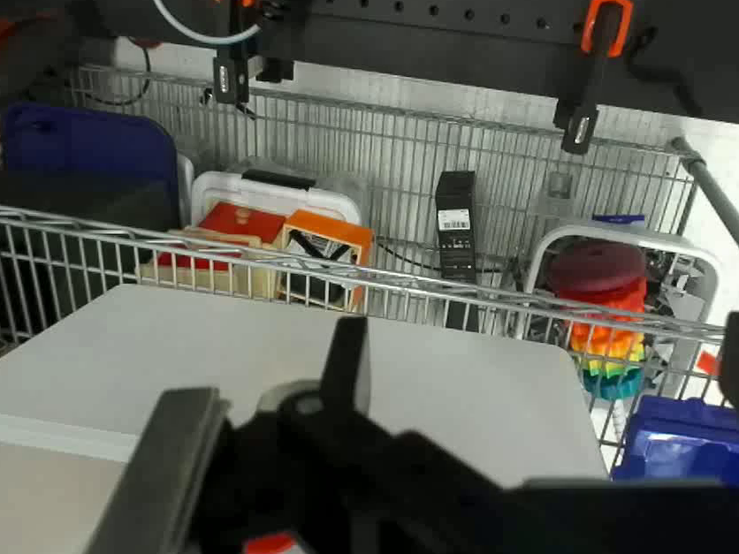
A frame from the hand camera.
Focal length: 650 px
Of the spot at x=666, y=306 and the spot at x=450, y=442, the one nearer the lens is the spot at x=450, y=442.
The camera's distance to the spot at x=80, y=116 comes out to 41.8 inches.
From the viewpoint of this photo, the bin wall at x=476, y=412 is 19.7 inches away.
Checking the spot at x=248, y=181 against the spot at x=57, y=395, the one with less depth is the spot at x=57, y=395.
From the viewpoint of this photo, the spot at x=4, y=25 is 44.1 inches away.
